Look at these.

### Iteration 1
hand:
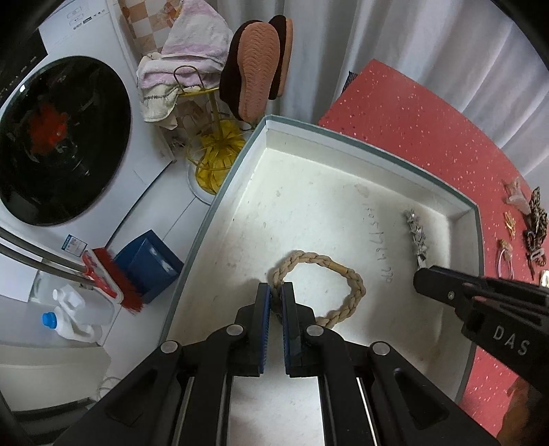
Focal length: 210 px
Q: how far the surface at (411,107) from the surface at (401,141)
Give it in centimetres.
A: 11.1 cm
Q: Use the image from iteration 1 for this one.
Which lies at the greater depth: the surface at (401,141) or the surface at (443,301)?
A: the surface at (401,141)

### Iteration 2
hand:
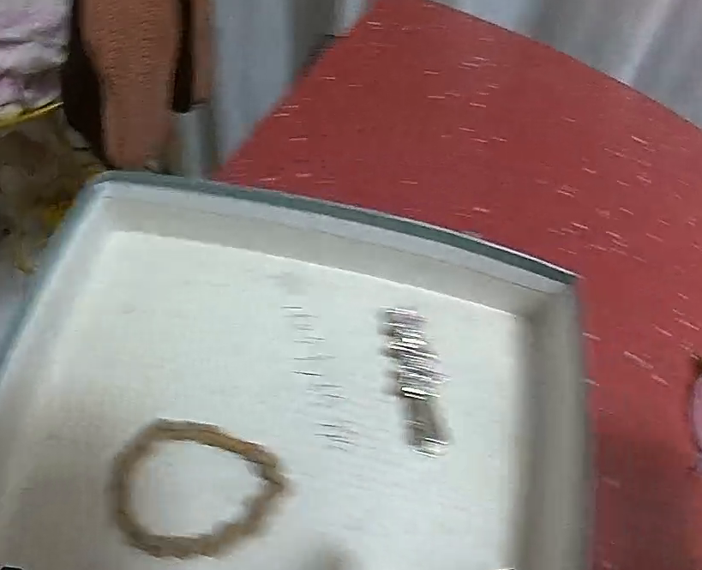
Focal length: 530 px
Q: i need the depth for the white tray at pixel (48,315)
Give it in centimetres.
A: 18.5 cm
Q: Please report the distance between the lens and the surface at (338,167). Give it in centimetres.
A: 28.5 cm
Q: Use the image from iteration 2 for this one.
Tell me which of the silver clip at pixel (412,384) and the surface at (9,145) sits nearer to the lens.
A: the silver clip at pixel (412,384)

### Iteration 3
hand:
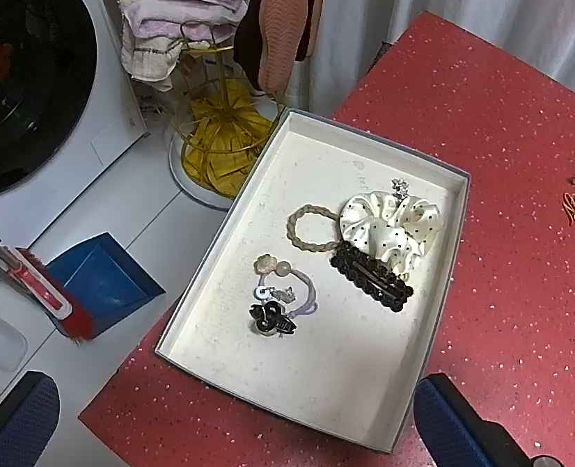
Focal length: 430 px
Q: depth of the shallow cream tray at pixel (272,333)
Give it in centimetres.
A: 36.8 cm
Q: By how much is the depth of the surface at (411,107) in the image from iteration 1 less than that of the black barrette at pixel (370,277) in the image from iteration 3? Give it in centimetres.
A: 15.5 cm
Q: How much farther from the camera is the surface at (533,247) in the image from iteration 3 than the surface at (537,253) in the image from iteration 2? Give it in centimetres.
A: 15.7 cm
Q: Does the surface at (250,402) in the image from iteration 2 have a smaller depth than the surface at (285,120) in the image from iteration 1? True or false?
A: false
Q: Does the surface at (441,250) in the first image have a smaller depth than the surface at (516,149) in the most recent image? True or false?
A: true
